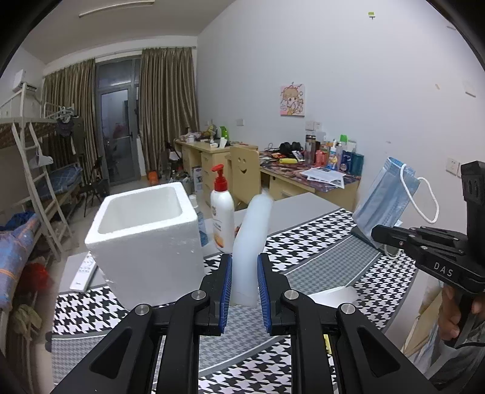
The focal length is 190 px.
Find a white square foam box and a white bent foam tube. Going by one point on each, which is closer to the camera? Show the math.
White square foam box: at (144, 241), depth ≈ 22.5 cm
White bent foam tube: at (250, 241), depth ≈ 13.2 cm
Depths: 13.2 < 22.5
Answer: white bent foam tube
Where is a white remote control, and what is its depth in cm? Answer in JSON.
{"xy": [90, 268], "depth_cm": 31.4}
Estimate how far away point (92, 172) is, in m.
2.291
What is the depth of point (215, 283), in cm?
9.2
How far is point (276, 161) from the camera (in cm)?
127.5
